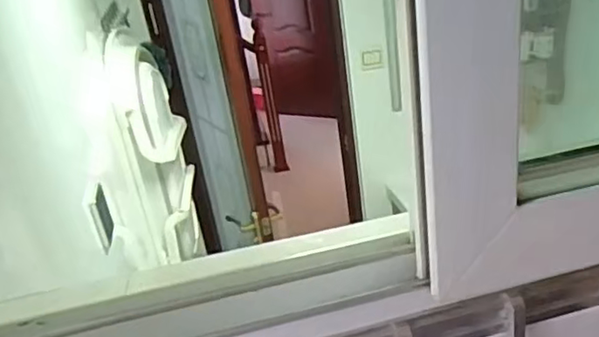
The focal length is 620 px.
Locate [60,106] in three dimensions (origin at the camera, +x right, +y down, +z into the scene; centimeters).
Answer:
(-57.0, -14.2, 161.5)

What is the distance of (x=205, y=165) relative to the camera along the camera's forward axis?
2356mm

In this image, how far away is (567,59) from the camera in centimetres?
255.4

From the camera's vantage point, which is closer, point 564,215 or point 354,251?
point 564,215

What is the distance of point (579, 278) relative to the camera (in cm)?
40.9

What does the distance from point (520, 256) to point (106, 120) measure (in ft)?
4.653

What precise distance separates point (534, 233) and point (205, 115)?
6.431 feet

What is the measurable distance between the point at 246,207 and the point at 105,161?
0.508m

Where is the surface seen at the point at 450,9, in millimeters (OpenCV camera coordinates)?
(76, -79, 310)

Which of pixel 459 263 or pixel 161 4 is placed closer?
pixel 459 263

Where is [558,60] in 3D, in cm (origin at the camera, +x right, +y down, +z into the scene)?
(112.2, -46.8, 259.7)

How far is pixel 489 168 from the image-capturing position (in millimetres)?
344

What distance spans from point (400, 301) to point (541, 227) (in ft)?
0.333

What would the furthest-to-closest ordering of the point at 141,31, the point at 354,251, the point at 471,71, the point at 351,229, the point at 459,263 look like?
the point at 141,31 → the point at 351,229 → the point at 354,251 → the point at 459,263 → the point at 471,71

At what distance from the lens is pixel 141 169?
1.652 metres

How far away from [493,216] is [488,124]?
5.8 cm

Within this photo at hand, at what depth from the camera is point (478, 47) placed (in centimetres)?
31.9

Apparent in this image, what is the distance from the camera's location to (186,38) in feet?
7.379

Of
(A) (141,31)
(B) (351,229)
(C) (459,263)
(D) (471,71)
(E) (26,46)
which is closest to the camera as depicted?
(D) (471,71)

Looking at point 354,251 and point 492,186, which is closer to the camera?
point 492,186

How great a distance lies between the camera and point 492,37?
319 mm

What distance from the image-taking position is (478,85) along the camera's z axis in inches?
12.79

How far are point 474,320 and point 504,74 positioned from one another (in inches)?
6.76
